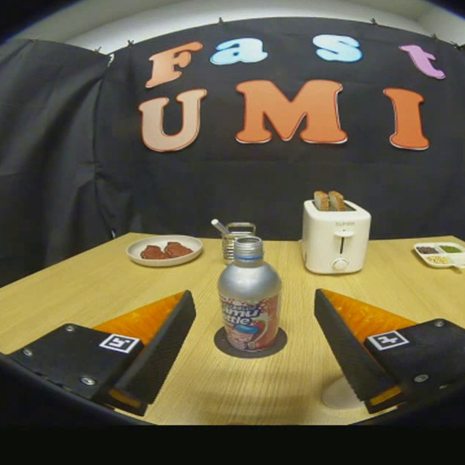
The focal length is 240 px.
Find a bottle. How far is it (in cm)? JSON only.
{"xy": [248, 295], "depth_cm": 23.0}
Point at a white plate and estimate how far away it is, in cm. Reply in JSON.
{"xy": [164, 249], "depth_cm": 66.1}
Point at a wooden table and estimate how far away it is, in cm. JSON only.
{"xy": [80, 289], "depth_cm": 41.4}
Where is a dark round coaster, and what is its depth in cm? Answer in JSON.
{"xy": [251, 352], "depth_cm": 26.3}
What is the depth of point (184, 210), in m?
0.942
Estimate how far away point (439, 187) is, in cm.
65.7
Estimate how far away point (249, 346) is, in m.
0.260
